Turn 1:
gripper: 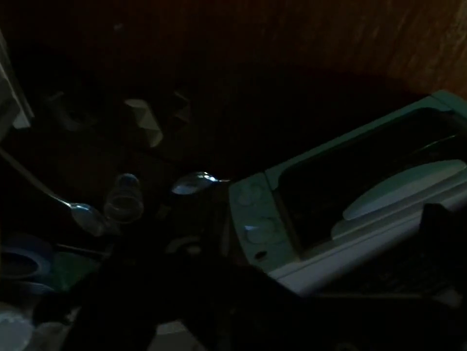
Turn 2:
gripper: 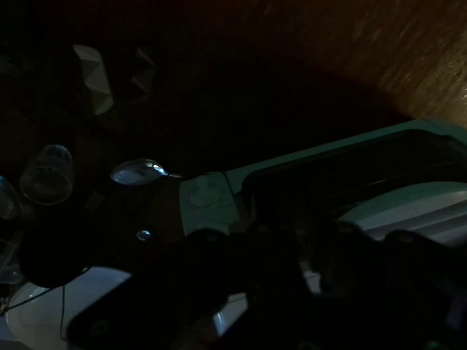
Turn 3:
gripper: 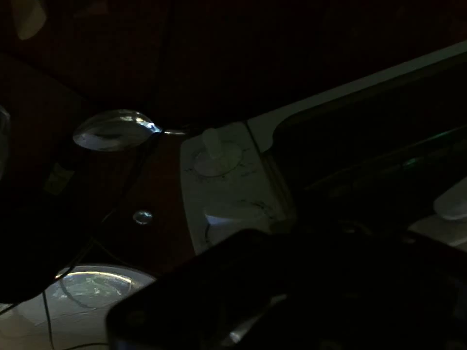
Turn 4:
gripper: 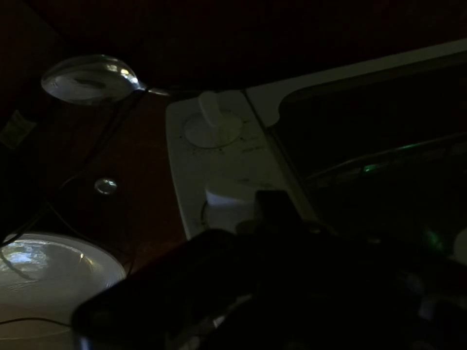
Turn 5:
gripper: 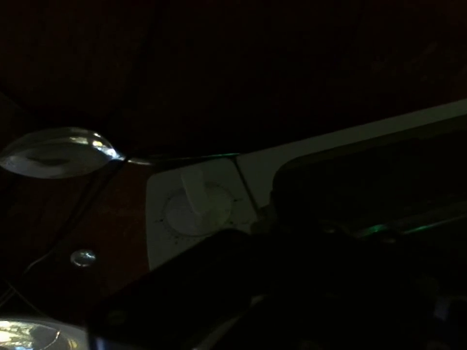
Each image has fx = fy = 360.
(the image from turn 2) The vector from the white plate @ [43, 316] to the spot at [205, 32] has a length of 48.5cm.
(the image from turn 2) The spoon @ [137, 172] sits 44.0cm from the camera.
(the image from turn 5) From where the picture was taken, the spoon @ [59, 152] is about 20.9cm away.
